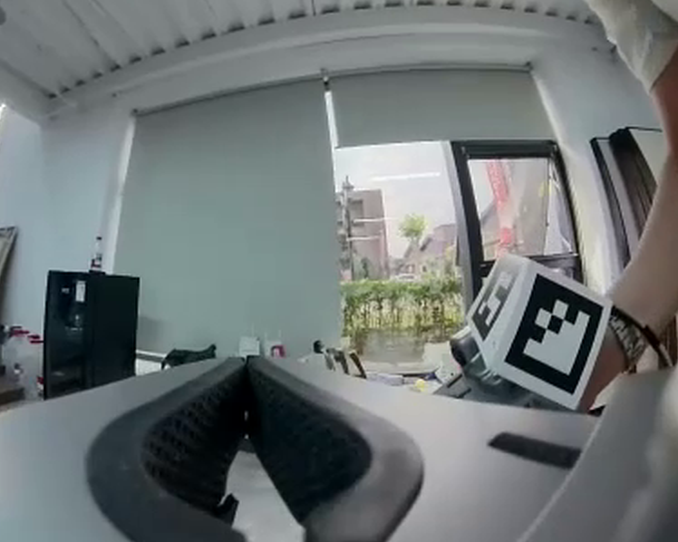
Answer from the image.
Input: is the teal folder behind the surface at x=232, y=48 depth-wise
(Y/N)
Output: no teal folder in this image
